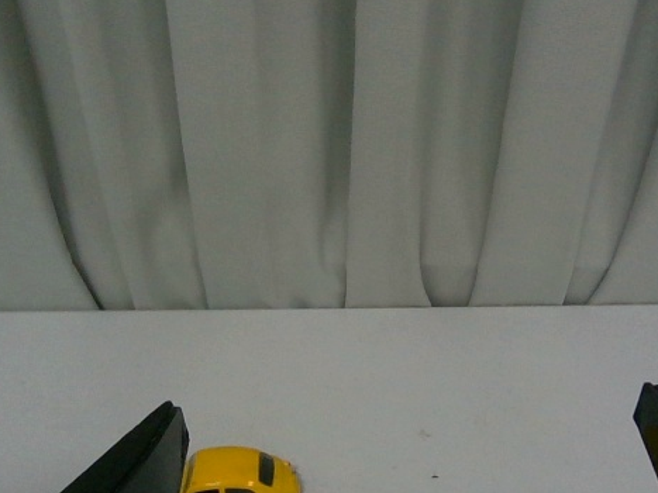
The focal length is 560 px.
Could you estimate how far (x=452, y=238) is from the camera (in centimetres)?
53.4

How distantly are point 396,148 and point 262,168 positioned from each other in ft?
0.38

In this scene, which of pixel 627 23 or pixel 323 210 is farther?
pixel 323 210

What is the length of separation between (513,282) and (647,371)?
0.14 meters

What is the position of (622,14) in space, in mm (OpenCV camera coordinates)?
(210, -166, 404)

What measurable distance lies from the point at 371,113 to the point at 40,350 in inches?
15.19

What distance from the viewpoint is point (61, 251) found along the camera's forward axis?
555 mm

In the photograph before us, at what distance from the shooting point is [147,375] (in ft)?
1.66

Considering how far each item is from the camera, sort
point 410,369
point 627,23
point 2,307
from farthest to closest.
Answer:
1. point 2,307
2. point 410,369
3. point 627,23

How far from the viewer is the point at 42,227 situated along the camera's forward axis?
53.5 cm

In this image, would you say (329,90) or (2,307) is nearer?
(329,90)

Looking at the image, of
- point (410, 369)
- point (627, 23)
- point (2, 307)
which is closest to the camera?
point (627, 23)

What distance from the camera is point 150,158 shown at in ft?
1.66

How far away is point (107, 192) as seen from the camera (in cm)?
50.8

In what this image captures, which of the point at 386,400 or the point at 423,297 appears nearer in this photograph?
the point at 386,400

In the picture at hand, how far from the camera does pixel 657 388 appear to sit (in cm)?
9.4

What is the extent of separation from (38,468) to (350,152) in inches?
13.93

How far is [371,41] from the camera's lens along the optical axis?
425mm

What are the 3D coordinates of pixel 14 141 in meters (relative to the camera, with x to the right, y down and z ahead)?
(-0.266, -0.089, 0.485)

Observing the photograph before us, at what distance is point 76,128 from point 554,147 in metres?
0.41

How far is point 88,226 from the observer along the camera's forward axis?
1.816ft

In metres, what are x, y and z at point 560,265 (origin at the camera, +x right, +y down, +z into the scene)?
(0.223, 0.019, 0.535)

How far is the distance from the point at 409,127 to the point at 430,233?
114 mm
